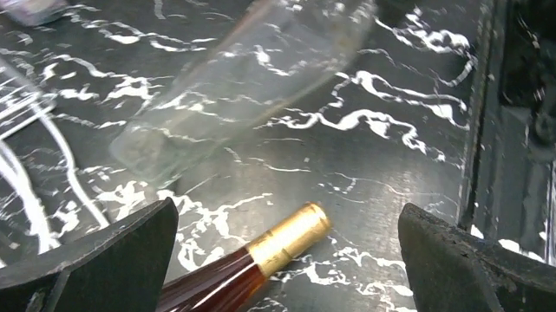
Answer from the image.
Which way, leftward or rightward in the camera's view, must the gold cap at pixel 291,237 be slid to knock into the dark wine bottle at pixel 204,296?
leftward
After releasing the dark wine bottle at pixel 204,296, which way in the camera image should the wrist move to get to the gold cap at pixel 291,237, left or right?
right
